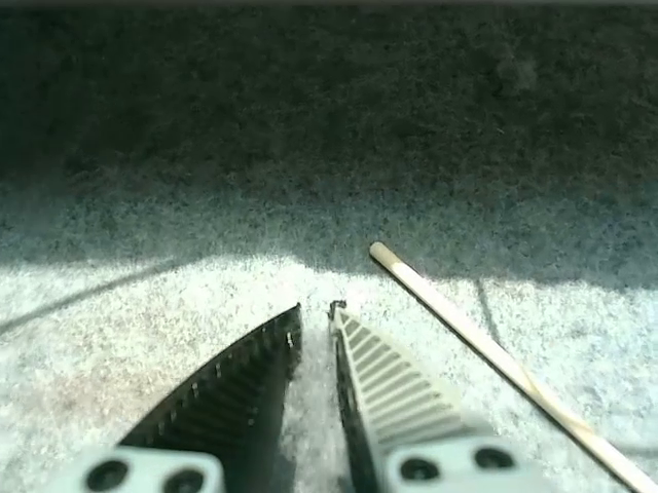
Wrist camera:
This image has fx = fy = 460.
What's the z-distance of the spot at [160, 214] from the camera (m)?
About 0.180m.

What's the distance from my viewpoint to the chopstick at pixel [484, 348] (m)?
About 0.167m.

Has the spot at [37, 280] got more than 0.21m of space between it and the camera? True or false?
False.

